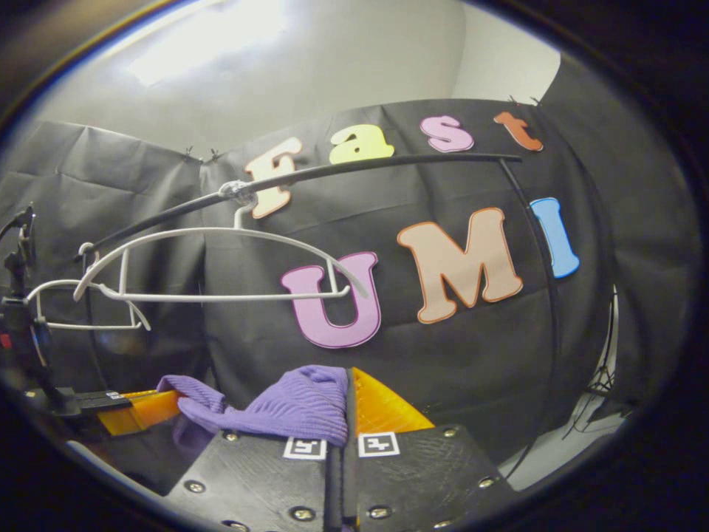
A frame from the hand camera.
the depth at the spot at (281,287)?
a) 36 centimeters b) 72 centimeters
b) 72 centimeters
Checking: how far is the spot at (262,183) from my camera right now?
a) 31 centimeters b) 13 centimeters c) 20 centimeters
a) 31 centimeters
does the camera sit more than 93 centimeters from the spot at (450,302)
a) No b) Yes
a) No
